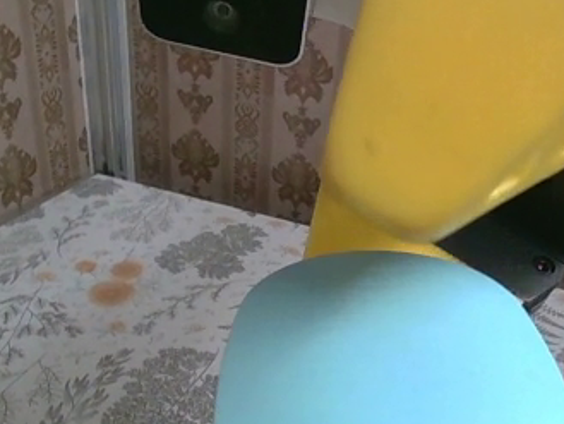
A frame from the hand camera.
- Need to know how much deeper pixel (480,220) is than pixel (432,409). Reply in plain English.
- Roughly 10.0cm.
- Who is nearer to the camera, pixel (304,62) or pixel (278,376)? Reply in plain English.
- Looks like pixel (278,376).
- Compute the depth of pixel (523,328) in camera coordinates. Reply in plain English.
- 7.7cm.
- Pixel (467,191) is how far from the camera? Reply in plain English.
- 6.6cm.
